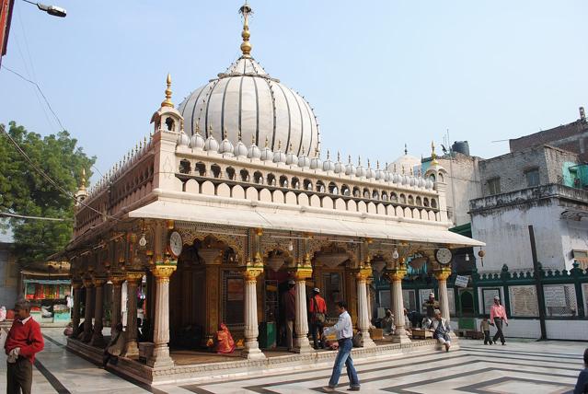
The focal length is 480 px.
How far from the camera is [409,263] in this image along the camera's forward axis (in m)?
15.2

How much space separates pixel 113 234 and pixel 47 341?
29.4ft

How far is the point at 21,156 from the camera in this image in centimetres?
2842

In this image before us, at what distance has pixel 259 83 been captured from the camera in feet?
46.1

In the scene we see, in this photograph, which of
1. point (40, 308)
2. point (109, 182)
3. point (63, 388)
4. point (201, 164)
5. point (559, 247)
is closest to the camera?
point (63, 388)

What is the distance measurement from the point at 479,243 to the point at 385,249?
9.28 ft

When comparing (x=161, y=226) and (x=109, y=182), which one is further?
(x=109, y=182)

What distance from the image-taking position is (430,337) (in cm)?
1318

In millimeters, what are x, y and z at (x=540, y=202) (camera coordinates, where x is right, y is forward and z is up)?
(9956, 19375, -241)

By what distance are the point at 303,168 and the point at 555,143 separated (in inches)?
976

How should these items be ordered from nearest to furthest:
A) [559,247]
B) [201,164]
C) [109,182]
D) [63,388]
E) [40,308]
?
[63,388], [201,164], [109,182], [559,247], [40,308]

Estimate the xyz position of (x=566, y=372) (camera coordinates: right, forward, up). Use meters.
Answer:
(5.23, 9.21, -3.36)

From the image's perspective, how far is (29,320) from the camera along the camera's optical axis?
6.24m

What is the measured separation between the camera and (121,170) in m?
11.6

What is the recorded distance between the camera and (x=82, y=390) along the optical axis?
8.02 meters

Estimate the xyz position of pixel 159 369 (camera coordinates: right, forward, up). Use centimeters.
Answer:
(-234, 835, -300)

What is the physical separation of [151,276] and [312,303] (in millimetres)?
4612

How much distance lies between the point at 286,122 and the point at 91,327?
28.4 feet

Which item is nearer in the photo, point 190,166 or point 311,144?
point 190,166

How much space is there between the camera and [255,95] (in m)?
13.5

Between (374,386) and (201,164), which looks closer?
(374,386)

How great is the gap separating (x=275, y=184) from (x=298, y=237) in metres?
1.28

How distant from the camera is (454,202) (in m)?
27.8
